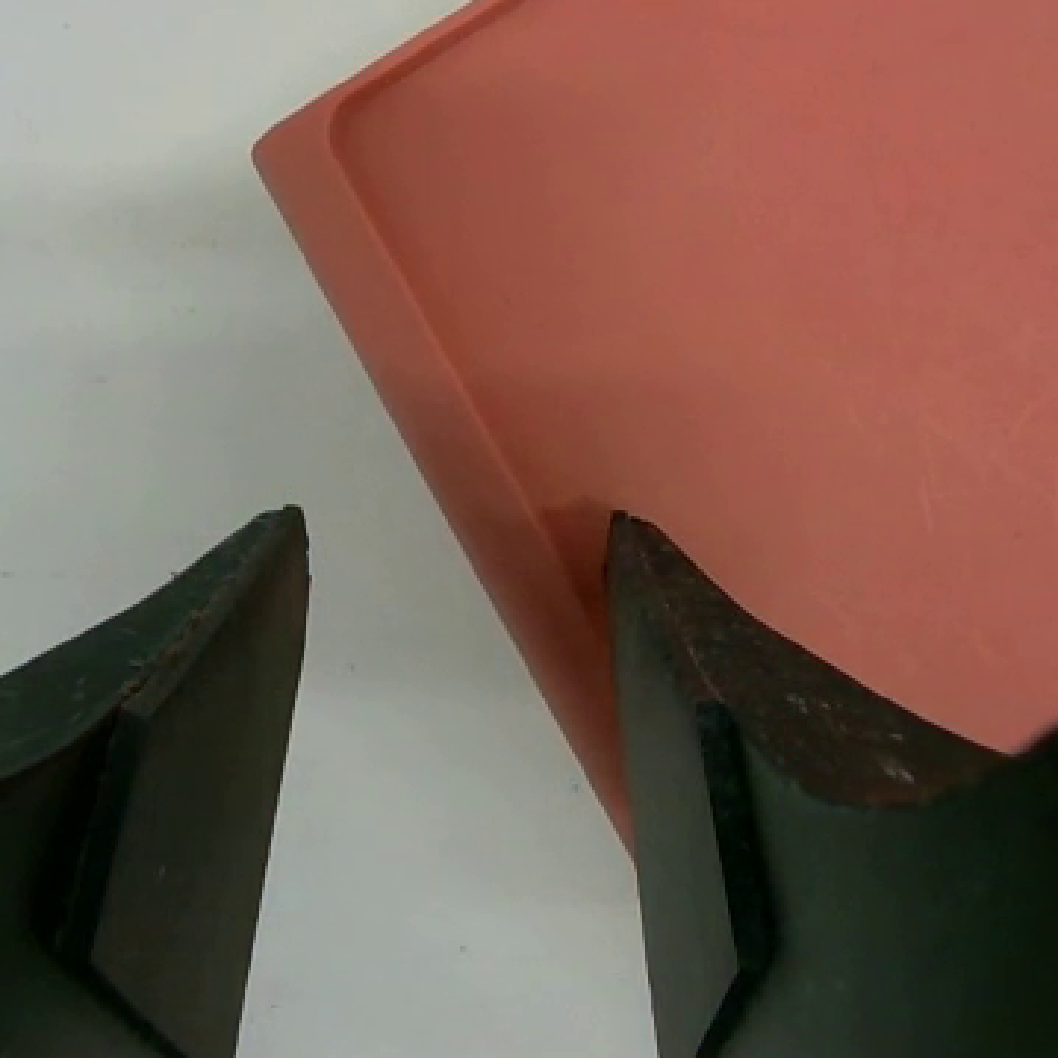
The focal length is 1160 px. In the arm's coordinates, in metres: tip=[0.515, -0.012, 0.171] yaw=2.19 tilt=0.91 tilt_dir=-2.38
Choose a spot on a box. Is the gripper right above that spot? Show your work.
Box: pixel (968, 275)
Spot straight below the gripper: (474, 528)
Gap right in the image ≈ 0.065 m
Gap up in the image ≈ 0.033 m
Image right, in the arm's axes = (cos(yaw), sin(yaw)) = (cos(2.19), sin(2.19)) = (-0.580, 0.814)
Image up, in the arm's axes = (-sin(yaw), cos(yaw)) = (-0.814, -0.580)
Move = gap right * image right + gap up * image up = 0.065 * (-0.580, 0.814) + 0.033 * (-0.814, -0.580) = (-0.065, 0.034) m
Goal = tip + move = (0.515, -0.012) + (-0.065, 0.034) = (0.450, 0.022) m
Length of the move = sqrt((-0.065)^2 + 0.034^2) = 0.073 m
Lined up (within 0.02 m)? 0.073 >= 0.02, so no
